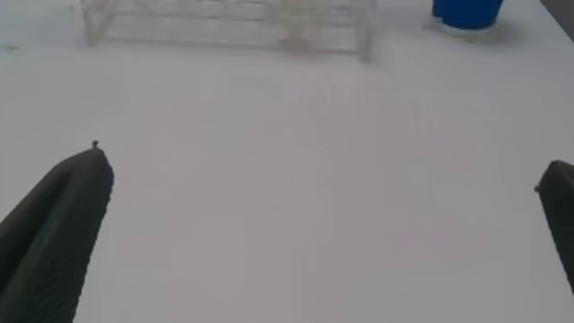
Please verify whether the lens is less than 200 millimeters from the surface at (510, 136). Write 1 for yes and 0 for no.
0
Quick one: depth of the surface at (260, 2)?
48.5 centimeters.
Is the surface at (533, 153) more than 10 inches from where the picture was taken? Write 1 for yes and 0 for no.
1
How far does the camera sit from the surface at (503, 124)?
41.6 centimeters.
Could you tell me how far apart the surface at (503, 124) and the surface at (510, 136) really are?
1.5 centimeters.
